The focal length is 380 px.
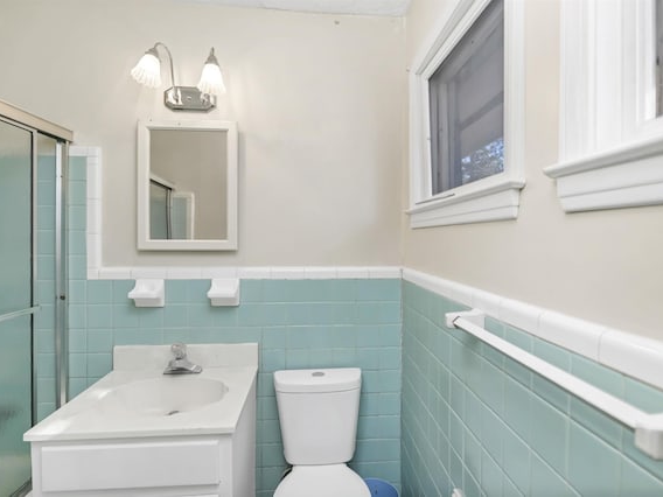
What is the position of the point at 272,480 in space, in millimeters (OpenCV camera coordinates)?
(-264, 1045, 1699)

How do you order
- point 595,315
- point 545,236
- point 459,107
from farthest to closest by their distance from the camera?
point 459,107, point 545,236, point 595,315

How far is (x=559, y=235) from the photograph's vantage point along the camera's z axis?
2.15 feet

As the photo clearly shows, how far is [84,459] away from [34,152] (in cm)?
118

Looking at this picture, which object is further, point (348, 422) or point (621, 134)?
point (348, 422)

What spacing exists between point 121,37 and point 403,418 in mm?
2090

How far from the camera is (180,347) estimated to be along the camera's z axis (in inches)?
62.7

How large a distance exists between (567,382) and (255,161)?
148 centimetres

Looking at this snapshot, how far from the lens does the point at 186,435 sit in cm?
114

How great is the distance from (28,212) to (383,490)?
1.91 metres

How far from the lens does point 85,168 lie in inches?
64.4

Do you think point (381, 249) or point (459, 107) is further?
point (381, 249)

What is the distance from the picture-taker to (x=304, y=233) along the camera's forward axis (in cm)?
172

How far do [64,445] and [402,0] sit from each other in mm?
2045

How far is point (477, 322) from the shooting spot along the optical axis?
91cm

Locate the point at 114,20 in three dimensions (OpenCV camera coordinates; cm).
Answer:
(-93, -99, 164)

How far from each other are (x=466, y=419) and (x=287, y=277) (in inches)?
37.5

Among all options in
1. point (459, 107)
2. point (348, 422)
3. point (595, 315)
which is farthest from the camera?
point (348, 422)

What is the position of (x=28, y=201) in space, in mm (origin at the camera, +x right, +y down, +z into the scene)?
(-1220, -191, 1545)

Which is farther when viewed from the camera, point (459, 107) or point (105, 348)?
point (105, 348)

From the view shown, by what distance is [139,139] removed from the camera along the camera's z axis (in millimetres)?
1629

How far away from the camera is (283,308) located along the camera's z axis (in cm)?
171

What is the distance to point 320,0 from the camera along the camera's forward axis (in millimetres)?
1625
